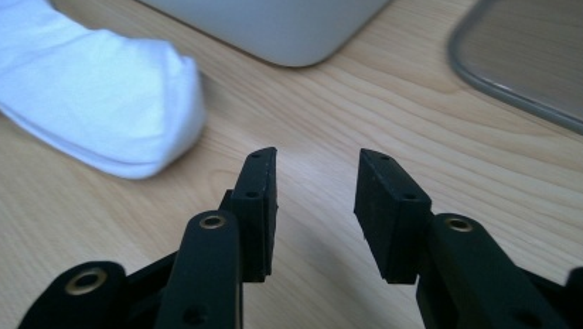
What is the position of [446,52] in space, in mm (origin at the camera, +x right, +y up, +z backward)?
(96, 69, -189)

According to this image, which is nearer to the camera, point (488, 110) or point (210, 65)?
point (488, 110)

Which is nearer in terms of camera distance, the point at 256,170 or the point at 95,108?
the point at 256,170

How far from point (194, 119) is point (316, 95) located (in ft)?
0.229

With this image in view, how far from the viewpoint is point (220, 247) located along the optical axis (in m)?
0.061

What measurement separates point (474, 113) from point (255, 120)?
0.119 meters

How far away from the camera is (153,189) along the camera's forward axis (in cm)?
15.3

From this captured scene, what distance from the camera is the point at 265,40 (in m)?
0.177

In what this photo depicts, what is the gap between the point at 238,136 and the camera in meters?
0.167

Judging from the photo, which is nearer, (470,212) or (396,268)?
(396,268)

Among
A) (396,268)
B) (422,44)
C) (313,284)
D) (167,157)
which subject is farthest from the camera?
(422,44)

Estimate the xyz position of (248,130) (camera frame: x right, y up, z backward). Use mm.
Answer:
(-24, 19, -169)

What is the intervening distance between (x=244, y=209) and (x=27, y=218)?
14.0 centimetres

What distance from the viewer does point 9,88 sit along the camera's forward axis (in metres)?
0.175

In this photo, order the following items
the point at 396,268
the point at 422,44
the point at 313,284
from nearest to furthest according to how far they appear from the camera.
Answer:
the point at 396,268, the point at 313,284, the point at 422,44

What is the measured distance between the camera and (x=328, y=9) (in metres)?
0.159

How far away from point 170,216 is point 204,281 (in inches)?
4.00

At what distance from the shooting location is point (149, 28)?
0.224 metres

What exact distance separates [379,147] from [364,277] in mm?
65

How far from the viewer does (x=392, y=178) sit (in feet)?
0.266

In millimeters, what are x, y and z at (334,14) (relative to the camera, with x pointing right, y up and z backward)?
(23, 81, -165)

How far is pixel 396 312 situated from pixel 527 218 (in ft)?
0.240

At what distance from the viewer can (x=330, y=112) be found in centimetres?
17.2
